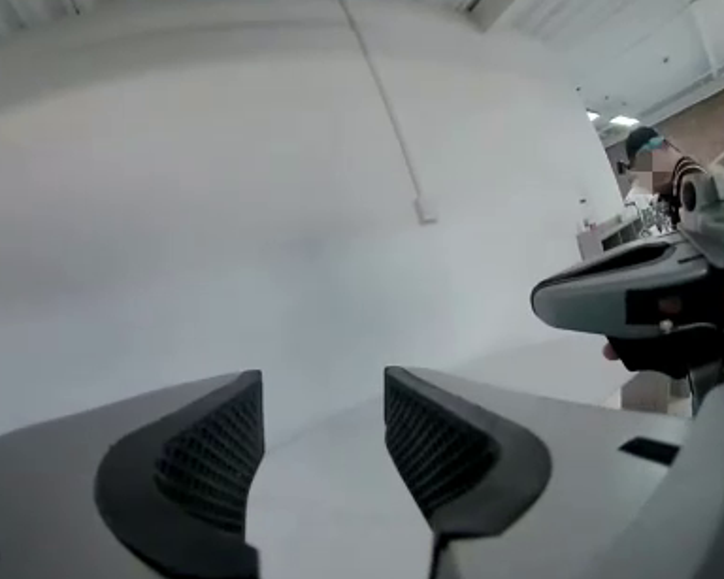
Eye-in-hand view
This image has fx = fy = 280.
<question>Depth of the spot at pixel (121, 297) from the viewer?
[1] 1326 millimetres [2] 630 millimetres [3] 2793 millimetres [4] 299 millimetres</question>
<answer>[2]</answer>
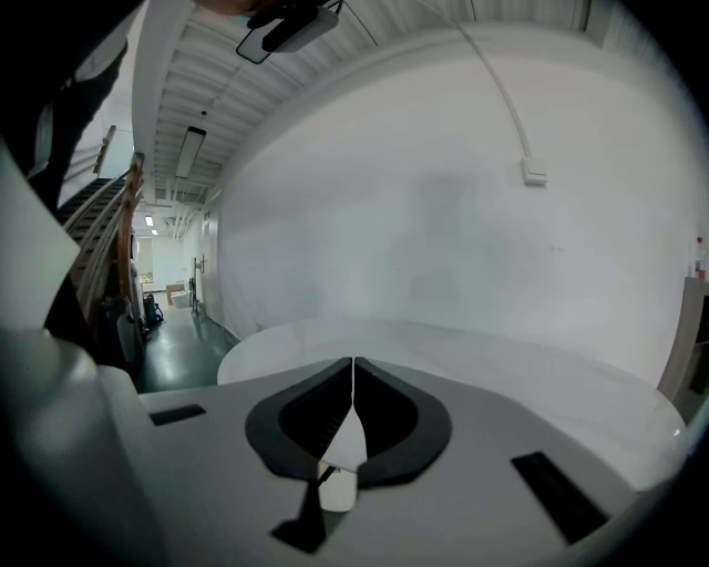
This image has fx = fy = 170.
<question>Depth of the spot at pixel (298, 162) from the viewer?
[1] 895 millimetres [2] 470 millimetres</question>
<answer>[1]</answer>
